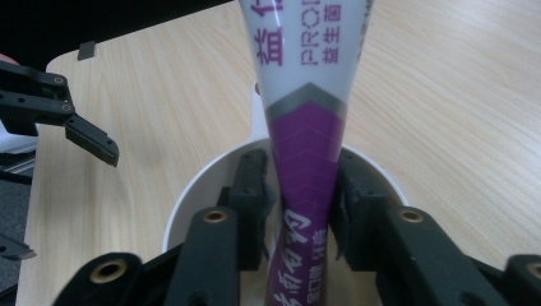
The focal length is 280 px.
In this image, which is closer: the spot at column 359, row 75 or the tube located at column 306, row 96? the tube located at column 306, row 96
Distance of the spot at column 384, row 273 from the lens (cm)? 6.7 cm
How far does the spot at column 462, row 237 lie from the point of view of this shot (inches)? 6.8 in
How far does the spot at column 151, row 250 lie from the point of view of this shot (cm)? 18.8 cm
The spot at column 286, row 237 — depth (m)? 0.075 m
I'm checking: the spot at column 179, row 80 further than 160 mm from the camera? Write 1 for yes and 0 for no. 1
